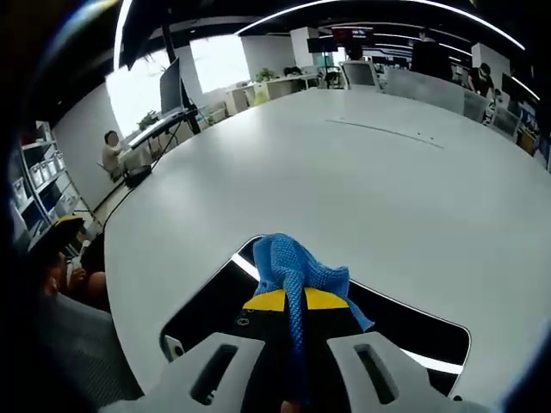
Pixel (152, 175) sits 16.0 inches from the camera.
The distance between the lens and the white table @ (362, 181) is 8.5 inches.
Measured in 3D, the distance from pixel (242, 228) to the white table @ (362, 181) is 6.2 inches.
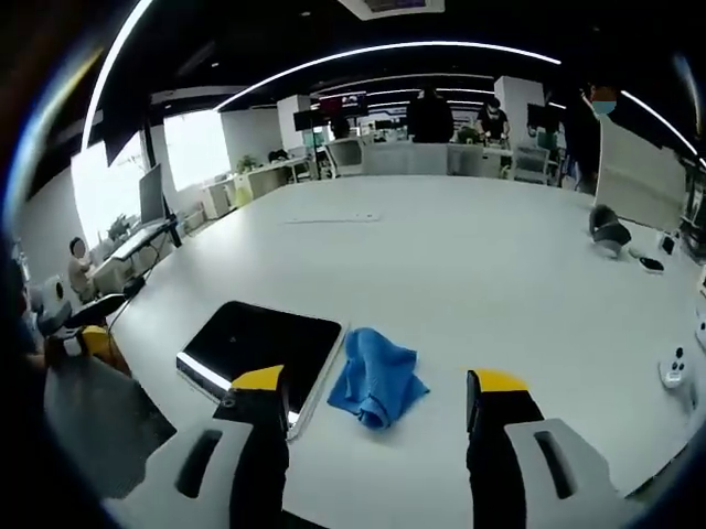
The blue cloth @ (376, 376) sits 7.4 inches from the camera.
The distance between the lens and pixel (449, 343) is 9.5 inches.
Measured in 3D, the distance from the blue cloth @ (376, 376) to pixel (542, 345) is 7.8 inches.
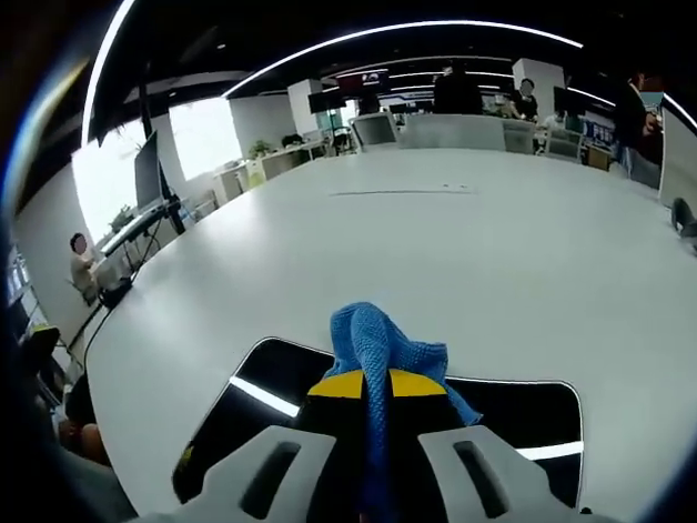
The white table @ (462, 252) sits 8.8 inches from the camera.
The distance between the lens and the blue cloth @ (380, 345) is 4.4 inches.
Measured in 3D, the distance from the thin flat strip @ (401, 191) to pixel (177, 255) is 19.7 inches.
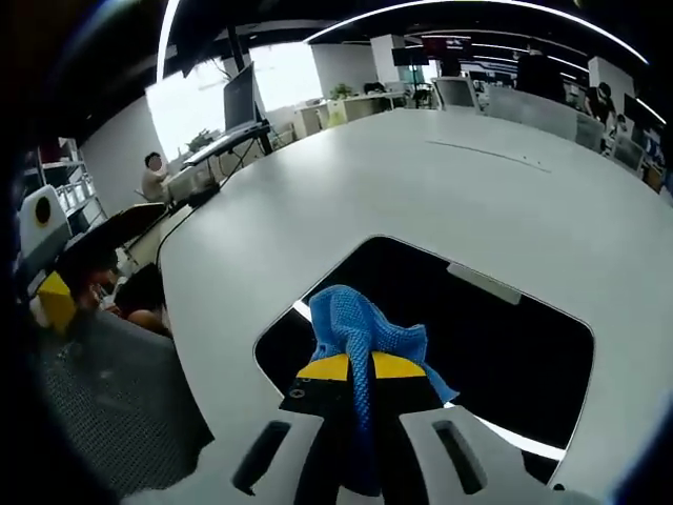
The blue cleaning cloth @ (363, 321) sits 5.0 inches from the camera.
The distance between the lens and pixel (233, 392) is 4.9 inches.
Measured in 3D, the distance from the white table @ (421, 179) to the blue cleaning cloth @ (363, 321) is 9.6 inches.
